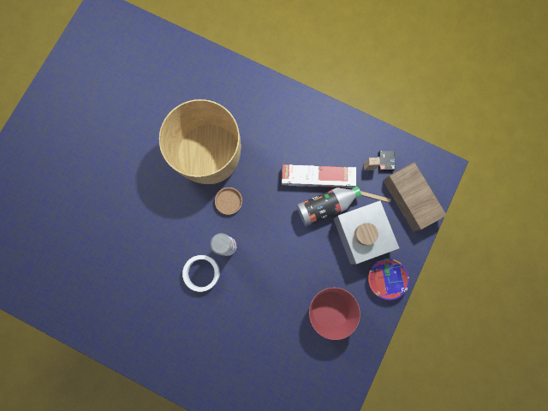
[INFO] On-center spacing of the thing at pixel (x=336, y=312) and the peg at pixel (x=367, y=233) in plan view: 21.4cm
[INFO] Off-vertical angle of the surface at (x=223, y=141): 90 deg
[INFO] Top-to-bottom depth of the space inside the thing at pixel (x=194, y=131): 14.3cm
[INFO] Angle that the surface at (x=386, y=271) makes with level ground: 3 deg
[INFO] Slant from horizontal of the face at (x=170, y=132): 87 deg
